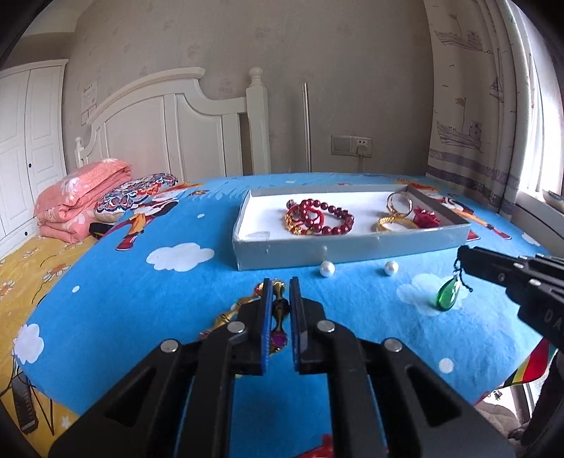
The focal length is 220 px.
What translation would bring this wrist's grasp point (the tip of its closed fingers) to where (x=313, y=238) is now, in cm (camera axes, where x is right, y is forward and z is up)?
(2.9, 6.3, 2.9)

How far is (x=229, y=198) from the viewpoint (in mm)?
411

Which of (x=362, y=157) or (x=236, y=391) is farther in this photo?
(x=362, y=157)

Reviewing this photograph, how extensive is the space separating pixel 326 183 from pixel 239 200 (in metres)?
0.205

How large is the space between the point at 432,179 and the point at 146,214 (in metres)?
0.781

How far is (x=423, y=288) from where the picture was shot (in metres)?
0.163

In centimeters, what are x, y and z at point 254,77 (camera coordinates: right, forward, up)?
(-11.0, 72.1, 62.9)

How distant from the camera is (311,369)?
6.1cm

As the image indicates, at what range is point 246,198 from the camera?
0.305 meters

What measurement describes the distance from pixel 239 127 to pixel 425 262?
86.4 cm

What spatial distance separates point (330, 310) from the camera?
15.6cm

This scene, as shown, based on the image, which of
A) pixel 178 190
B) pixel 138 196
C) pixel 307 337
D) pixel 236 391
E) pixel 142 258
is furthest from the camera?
pixel 138 196

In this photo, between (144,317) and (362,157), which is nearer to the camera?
(144,317)

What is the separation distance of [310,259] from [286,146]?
0.785 metres

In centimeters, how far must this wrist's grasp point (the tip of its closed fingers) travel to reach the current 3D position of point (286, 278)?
6.4

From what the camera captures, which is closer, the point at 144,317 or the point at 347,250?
the point at 144,317

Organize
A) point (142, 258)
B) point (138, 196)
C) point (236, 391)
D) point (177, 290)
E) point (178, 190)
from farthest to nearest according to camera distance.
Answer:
point (138, 196), point (178, 190), point (142, 258), point (177, 290), point (236, 391)

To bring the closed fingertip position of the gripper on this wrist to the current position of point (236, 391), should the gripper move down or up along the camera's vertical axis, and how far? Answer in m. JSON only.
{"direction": "down", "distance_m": 0.058}

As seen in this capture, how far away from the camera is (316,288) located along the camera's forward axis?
181mm

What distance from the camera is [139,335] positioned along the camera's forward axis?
130 mm

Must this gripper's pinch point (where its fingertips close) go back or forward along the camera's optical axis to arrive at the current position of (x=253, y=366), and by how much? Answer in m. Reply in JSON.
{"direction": "back", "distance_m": 0.071}

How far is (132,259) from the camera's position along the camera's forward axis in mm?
228

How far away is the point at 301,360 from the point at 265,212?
0.880ft

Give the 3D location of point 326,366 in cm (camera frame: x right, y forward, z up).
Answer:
(1.5, 6.0, -4.4)

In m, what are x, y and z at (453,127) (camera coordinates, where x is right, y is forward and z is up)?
(0.537, 0.458, 0.326)

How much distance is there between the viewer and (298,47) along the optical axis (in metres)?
0.677

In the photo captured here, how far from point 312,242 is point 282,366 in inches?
4.38
